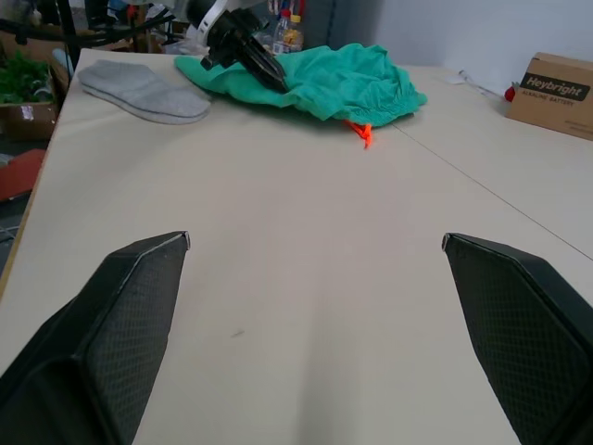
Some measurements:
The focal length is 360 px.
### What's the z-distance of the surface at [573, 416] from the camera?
Looks like 5.7 centimeters.

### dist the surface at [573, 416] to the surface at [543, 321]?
Best guess: 1.5 centimeters.

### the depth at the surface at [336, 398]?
It's about 16.1 centimeters away.

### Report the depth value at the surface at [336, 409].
The camera is 15.7 centimeters from the surface at [336, 409].

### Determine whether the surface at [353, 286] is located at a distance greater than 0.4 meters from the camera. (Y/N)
N

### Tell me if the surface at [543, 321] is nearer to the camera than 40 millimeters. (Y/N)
N

